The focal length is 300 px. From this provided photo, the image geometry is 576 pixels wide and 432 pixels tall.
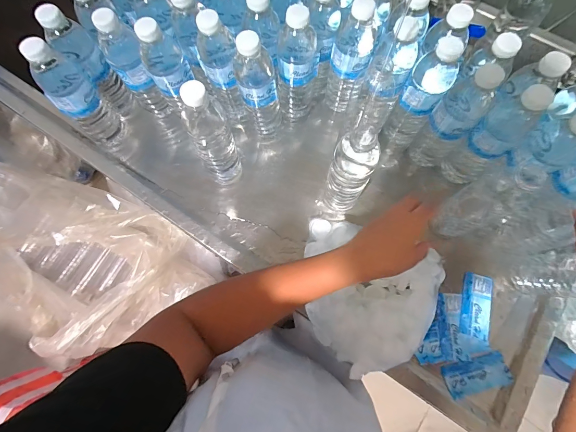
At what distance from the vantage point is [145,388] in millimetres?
228

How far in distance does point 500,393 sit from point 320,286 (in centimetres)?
35.1

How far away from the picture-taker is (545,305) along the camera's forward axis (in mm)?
487

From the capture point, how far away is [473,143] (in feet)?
1.466

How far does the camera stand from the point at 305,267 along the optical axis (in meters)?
0.348

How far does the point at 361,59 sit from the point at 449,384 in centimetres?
51.3

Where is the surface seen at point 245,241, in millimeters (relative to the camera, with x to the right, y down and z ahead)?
(-73, 43, 515)

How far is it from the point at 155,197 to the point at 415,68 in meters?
0.475

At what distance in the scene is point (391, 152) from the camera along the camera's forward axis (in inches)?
22.59

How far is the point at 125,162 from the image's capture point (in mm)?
577

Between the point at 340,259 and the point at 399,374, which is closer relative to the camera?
the point at 340,259

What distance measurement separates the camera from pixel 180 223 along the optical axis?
0.525 meters

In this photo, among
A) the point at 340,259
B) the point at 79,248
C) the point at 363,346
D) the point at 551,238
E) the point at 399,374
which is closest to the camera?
the point at 340,259

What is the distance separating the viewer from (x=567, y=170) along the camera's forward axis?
1.350 feet

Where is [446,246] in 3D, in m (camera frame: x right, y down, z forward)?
(0.326, 0.063, 0.623)

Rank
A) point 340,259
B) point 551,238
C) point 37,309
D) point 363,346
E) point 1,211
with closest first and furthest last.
point 340,259 → point 363,346 → point 551,238 → point 1,211 → point 37,309

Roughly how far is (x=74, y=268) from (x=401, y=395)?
1.289 metres

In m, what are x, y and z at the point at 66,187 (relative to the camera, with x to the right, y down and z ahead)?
(-0.591, -0.076, 0.808)

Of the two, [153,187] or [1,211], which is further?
[1,211]

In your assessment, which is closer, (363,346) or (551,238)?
(363,346)

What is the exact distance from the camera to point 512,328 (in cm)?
46.9

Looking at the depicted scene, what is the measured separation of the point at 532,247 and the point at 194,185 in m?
0.605

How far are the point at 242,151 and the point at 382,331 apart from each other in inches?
15.31
